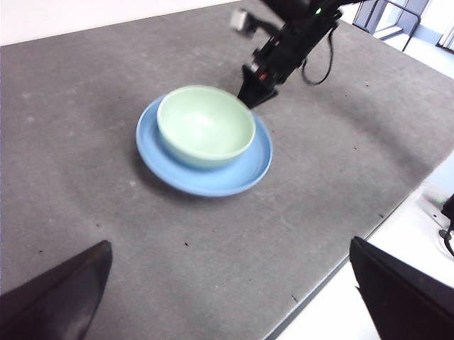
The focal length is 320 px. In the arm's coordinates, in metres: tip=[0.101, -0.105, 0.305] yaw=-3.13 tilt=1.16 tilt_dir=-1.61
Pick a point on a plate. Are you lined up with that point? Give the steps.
Plate: at (213, 180)
Where the gripper would land if lowered straight down: below the image
Error right in the image: about -0.002 m
Error up in the image: about 0.271 m
Image right, in the arm's axes = (cos(yaw), sin(yaw)) = (cos(-3.13), sin(-3.13)) = (-1.000, -0.012)
Image up, in the arm's axes = (-sin(yaw), cos(yaw)) = (0.012, -1.000)
Move = error right * image right + error up * image up = -0.002 * (-1.000, -0.012) + 0.271 * (0.012, -1.000) = (0.005, -0.271) m
Goal = tip + move = (0.101, -0.105) + (0.005, -0.271) = (0.106, -0.376) m
Distance to move = sqrt(0.005^2 + (-0.271)^2) = 0.271 m
Lined up (within 0.02 m)? 0.271 >= 0.02, so no
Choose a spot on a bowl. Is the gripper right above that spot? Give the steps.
Bowl: at (206, 124)
Where the gripper would land if lowered straight down: below the image
Error right in the image: about -0.021 m
Error up in the image: about 0.368 m
Image right, in the arm's axes = (cos(yaw), sin(yaw)) = (cos(-3.13), sin(-3.13)) = (-1.000, -0.012)
Image up, in the arm's axes = (-sin(yaw), cos(yaw)) = (0.012, -1.000)
Move = error right * image right + error up * image up = -0.021 * (-1.000, -0.012) + 0.368 * (0.012, -1.000) = (0.025, -0.368) m
Goal = tip + move = (0.101, -0.105) + (0.025, -0.368) = (0.126, -0.473) m
Distance to move = sqrt(0.025^2 + (-0.368)^2) = 0.369 m
Lined up (within 0.02 m)? 0.369 >= 0.02, so no
